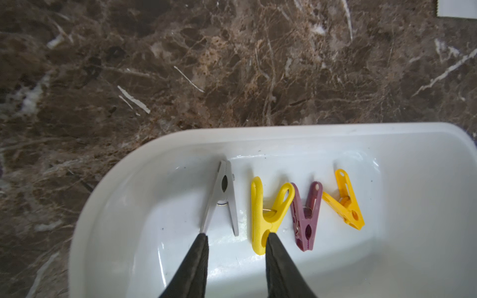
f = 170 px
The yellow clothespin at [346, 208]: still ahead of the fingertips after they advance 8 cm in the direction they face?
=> no
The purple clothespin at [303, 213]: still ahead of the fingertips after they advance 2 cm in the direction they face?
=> yes
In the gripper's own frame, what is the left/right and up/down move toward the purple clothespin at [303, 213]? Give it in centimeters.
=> right by 5.7 cm, down by 2.1 cm
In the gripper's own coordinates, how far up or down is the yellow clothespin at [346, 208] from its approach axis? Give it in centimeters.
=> down by 2.5 cm
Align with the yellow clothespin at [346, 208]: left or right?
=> right
